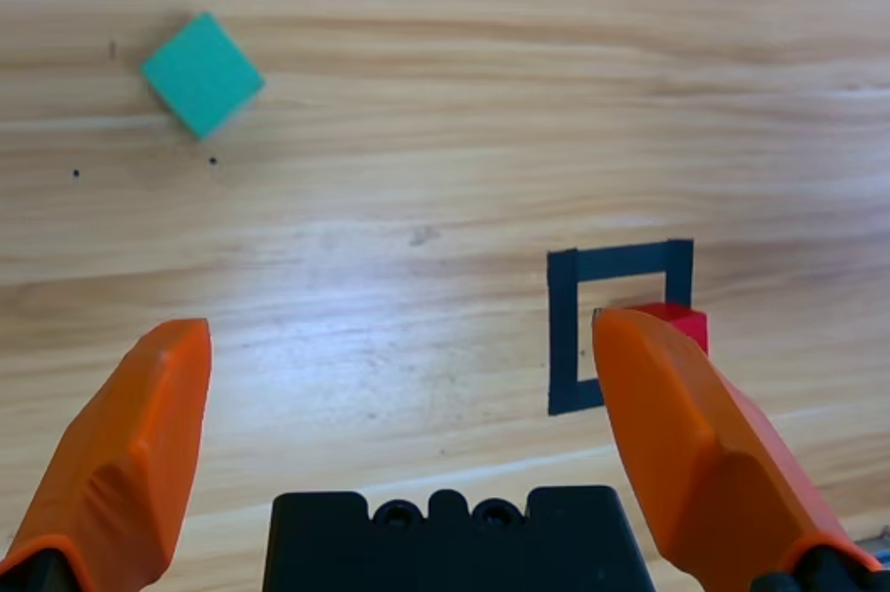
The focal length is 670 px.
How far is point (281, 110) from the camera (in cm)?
34.4
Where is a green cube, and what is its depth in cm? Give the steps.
Position in the image: (201, 73)
Opposite edges: (172, 39), (233, 113)
Apparent size = sqrt((233 - 172)**2 + (113 - 39)**2) = 96 px
True size ~ 4.0 cm
Depth = focal length * true size / apparent size = 670 * 4.0 / 96 = 27.9 cm
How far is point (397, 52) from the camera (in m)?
0.35
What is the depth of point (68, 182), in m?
0.33
